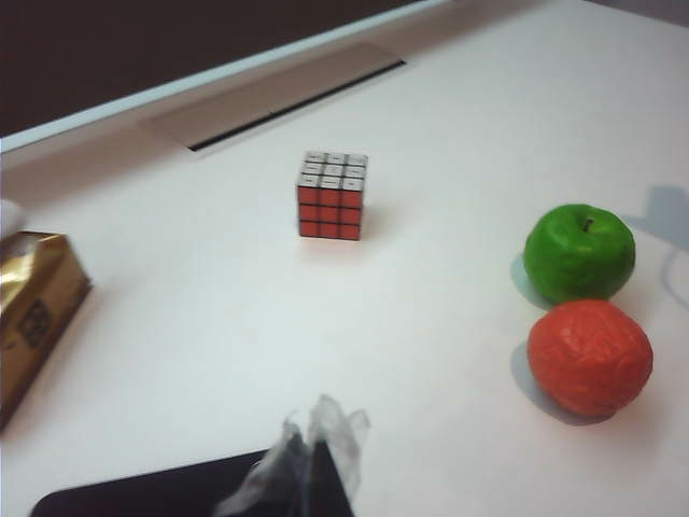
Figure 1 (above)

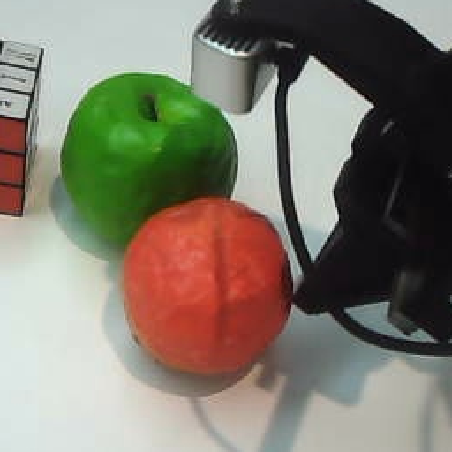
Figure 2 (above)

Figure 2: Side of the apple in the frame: left.
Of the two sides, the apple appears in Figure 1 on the right.
